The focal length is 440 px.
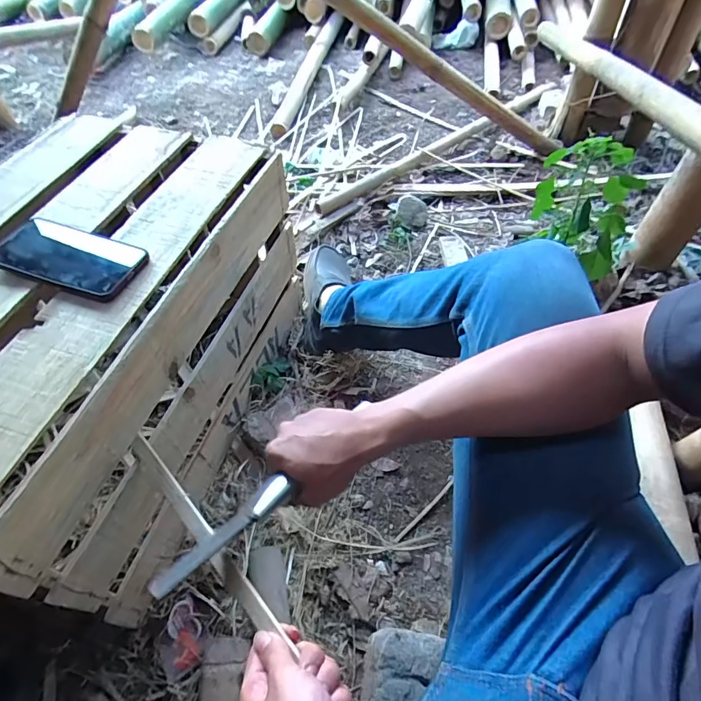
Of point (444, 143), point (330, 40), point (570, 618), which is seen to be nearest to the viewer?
point (570, 618)

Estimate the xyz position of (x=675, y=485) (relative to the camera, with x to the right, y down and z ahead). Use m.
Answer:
(0.429, 0.179, 0.582)

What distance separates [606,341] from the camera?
1.144 ft

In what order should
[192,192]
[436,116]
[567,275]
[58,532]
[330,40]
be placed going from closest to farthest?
[58,532] < [567,275] < [192,192] < [436,116] < [330,40]

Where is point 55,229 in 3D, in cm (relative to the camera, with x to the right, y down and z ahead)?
(-33.0, -13.5, 48.9)

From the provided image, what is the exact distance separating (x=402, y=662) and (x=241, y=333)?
46.0 centimetres

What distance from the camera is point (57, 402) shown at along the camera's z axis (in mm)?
385

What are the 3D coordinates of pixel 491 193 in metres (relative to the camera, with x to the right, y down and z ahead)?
(0.361, -0.400, 1.129)

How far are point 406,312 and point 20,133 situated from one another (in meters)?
1.53

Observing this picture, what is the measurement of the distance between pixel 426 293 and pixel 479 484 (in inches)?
10.74

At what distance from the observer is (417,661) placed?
0.46m

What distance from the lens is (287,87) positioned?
1.49 m

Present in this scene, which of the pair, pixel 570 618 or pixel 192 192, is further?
pixel 192 192

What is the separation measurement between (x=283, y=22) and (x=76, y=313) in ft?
6.74

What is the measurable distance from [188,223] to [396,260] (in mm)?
573

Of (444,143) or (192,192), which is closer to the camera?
(192,192)

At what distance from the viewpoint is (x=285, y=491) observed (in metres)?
0.41

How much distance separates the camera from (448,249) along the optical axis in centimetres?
99.6

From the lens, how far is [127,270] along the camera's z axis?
17.84 inches

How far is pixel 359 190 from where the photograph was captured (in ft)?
3.75

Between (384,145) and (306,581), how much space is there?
118.3 cm

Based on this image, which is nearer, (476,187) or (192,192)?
(192,192)

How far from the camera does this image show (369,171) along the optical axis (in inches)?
47.15
